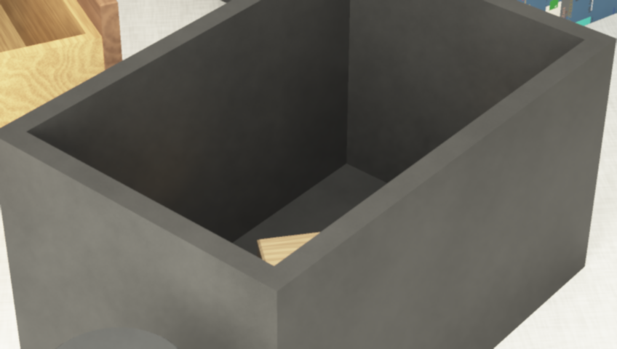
The depth of pixel [137, 185] is 35.8 in.
Measured from the camera, the closer of pixel [247, 230] and pixel [157, 273] is pixel [157, 273].
Between pixel [439, 339] and pixel [3, 255], the one closer to the camera is pixel [439, 339].
By my estimate, pixel [380, 70] is 40.2 in from the camera.
